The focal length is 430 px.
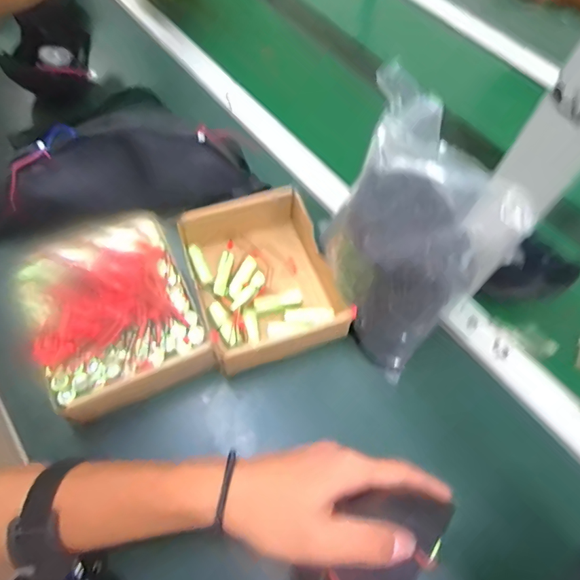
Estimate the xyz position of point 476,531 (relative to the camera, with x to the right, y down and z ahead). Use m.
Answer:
(0.172, 0.223, 0.402)

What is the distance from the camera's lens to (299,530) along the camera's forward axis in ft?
0.89

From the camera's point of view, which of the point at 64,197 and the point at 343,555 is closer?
the point at 343,555

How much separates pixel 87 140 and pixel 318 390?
369 millimetres

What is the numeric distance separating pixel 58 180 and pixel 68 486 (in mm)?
320

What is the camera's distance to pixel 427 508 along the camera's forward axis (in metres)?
0.29

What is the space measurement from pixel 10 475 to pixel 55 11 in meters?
0.66

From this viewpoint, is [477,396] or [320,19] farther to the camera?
[320,19]

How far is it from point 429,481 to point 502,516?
0.14 m

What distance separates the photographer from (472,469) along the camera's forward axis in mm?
429

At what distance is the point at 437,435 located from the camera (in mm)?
454

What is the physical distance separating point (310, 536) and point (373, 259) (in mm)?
202

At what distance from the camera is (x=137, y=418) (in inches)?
15.83

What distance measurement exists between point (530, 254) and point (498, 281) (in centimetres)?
4.1

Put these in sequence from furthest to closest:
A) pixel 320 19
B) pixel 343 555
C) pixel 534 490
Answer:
1. pixel 320 19
2. pixel 534 490
3. pixel 343 555

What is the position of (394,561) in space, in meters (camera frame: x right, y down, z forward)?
(0.064, 0.167, 0.267)

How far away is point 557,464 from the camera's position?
15.46 inches

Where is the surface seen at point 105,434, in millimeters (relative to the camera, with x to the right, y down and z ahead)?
(-170, 132, 393)

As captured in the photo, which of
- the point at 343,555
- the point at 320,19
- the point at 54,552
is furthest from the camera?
the point at 320,19

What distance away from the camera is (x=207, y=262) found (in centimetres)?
47.3

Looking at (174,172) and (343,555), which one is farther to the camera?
(174,172)

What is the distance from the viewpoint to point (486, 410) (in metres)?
0.44

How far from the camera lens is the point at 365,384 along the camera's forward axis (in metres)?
0.47
